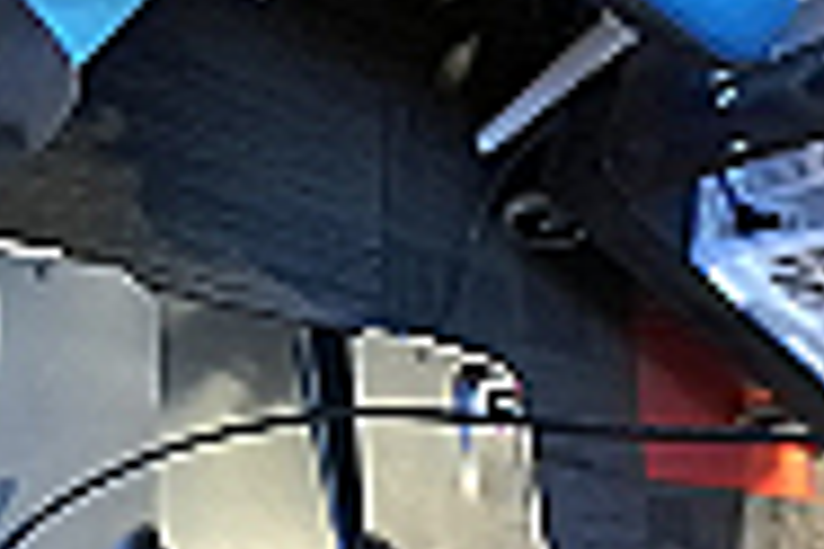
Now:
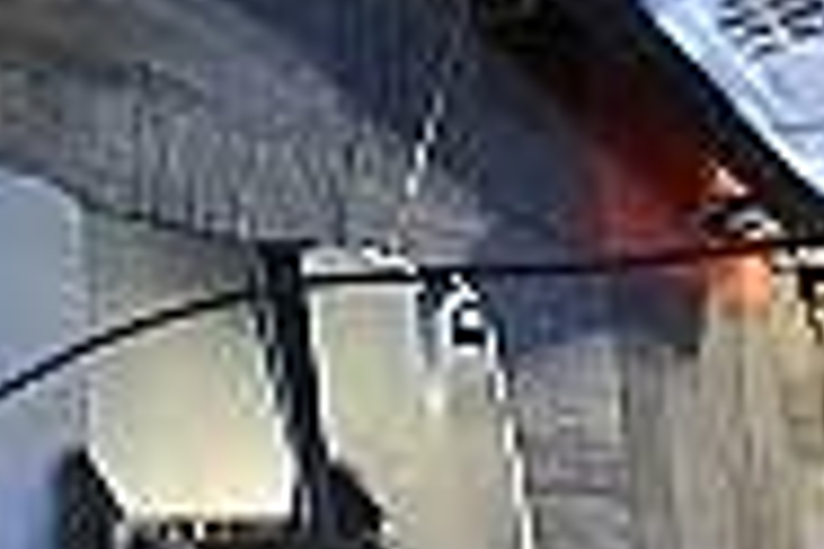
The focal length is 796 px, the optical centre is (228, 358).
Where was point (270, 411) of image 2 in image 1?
[315, 487]
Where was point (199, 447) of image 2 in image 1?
[252, 522]
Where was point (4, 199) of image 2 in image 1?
[88, 287]
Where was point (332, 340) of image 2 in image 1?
[376, 424]
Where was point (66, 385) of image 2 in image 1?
[140, 467]
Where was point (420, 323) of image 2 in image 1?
[457, 406]
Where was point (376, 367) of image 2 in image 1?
[415, 449]
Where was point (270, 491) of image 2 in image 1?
out of view
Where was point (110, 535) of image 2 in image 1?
out of view
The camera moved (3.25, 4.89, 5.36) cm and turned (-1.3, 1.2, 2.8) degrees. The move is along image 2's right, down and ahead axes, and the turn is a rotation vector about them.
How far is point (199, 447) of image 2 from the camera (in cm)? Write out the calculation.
In image 1: (252, 522)
Lens distortion: small
With the camera's turn undone = (252, 522) rotated by (1.3, -1.2, -2.8) degrees = (243, 502)
Parallax in y = 502 - 447 = 55 px
Pixels from centre = 502 - 358 = 144 px
Depth = (focal length * move down - pixels from centre * move ahead) / parallax = (796 * 4.89 - 144 * 5.36) / 55 = (3892.44 - 771.84) / 55 = 3120.6 / 55 = 56.7 cm
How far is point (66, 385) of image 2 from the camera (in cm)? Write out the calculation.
In image 1: (140, 467)
Lens distortion: small
With the camera's turn undone = (140, 467) rotated by (1.3, -1.2, -2.8) degrees = (128, 453)
Parallax in y = 453 - 385 = 68 px
Pixels from centre = 453 - 358 = 95 px
Depth = (focal length * move down - pixels from centre * move ahead) / parallax = (796 * 4.89 - 95 * 5.36) / 68 = (3892.44 - 509.2) / 68 = 3383.24 / 68 = 49.8 cm
